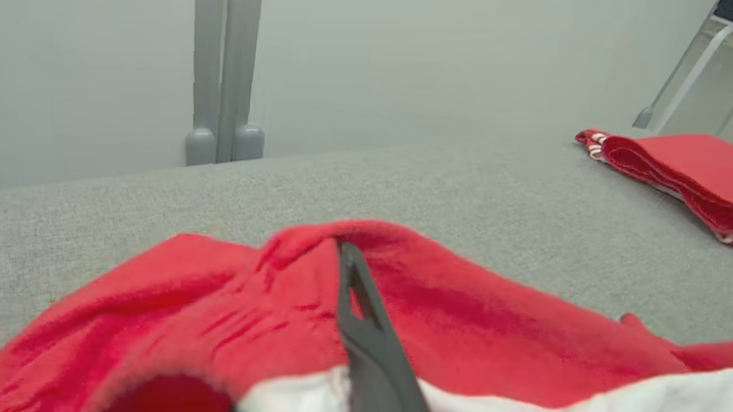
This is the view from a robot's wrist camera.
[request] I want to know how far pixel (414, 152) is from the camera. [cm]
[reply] 41.4 centimetres
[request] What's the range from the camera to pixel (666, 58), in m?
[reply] 1.104 metres
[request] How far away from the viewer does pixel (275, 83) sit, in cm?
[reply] 63.6 centimetres
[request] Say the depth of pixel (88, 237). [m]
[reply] 0.239 metres
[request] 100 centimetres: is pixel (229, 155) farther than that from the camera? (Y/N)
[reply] N
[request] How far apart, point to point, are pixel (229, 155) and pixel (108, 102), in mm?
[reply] 174 millimetres
